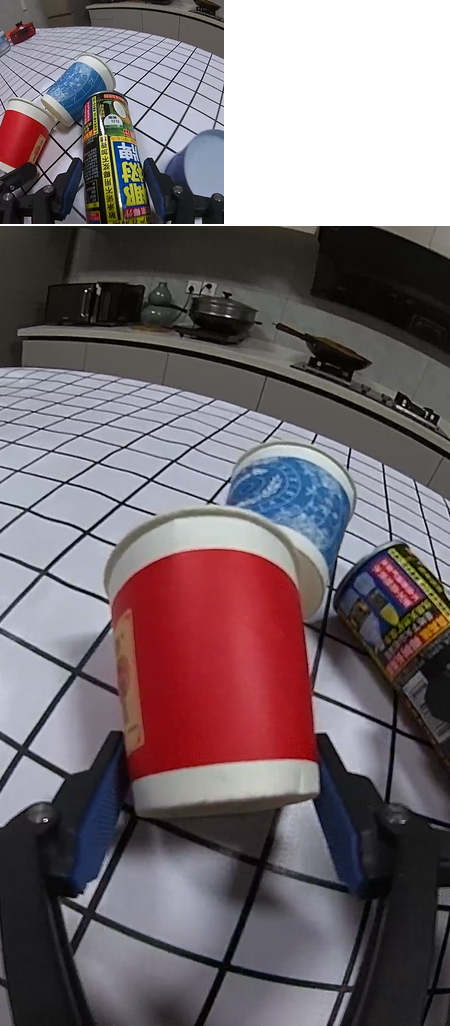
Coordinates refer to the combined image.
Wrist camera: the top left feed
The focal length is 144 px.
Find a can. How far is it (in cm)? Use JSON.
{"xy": [114, 162], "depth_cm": 10.1}
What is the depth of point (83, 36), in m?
0.408
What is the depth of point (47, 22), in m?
1.977
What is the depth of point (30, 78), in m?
0.295
